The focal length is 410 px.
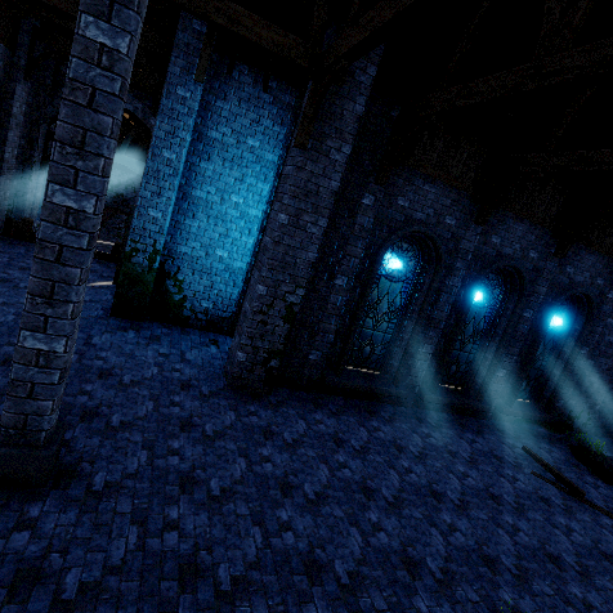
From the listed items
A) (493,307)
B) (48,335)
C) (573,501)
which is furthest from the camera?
(493,307)

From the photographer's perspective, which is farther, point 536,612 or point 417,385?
point 417,385

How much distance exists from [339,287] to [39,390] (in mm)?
6247

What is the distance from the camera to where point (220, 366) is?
406 inches

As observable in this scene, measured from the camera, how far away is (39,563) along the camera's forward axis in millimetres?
4352

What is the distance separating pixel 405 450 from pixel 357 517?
9.57 feet

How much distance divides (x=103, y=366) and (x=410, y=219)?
7.41 metres

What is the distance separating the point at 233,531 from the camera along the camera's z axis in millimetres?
5411

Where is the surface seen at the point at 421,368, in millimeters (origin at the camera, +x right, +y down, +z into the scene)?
(3186, 1712, 11074)

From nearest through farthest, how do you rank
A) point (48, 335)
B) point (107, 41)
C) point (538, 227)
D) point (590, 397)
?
point (107, 41) < point (48, 335) < point (538, 227) < point (590, 397)

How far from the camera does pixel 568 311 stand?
12593 mm

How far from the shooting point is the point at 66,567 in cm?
438

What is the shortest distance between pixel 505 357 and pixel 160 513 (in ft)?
33.4

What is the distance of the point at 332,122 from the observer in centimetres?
817

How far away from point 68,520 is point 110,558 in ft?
2.37

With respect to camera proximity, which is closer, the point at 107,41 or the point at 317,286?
the point at 107,41

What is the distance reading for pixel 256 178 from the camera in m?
11.5

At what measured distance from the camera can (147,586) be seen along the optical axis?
4400 mm

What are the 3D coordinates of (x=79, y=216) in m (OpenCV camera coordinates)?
(-2.38, -0.95, 4.59)

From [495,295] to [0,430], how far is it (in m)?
11.3

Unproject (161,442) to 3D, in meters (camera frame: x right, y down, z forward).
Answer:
(-2.28, 2.16, 6.77)

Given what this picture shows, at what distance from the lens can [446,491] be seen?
7.78 m

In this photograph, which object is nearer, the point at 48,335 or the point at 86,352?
the point at 48,335
